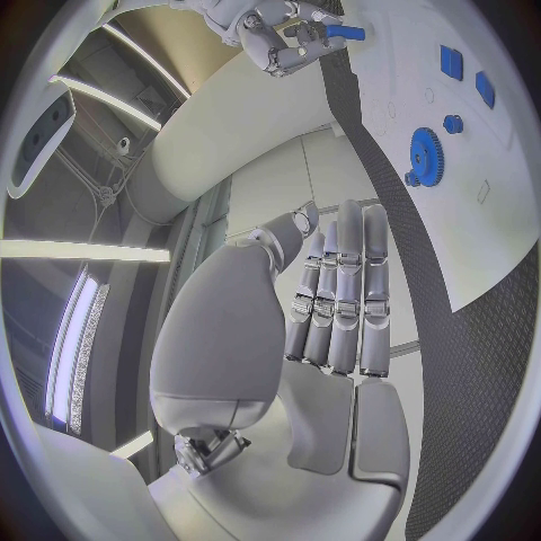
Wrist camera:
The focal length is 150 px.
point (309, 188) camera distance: 1.15 m
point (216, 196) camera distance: 2.09 m
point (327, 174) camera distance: 1.11 m
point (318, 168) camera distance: 1.16 m
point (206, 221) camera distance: 2.01 m
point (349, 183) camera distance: 1.01 m
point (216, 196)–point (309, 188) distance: 1.51 m
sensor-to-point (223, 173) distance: 1.31 m
